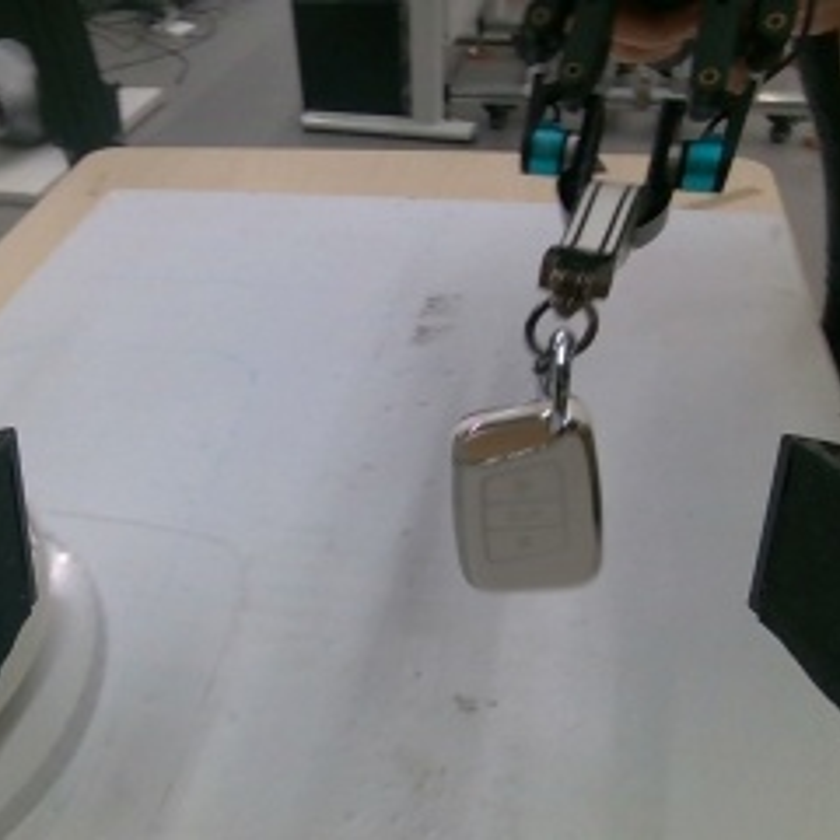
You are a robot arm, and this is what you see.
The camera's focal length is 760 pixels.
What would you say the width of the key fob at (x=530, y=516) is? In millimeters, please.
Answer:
About 37mm across.
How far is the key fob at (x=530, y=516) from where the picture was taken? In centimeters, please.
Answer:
20.6cm from the camera.
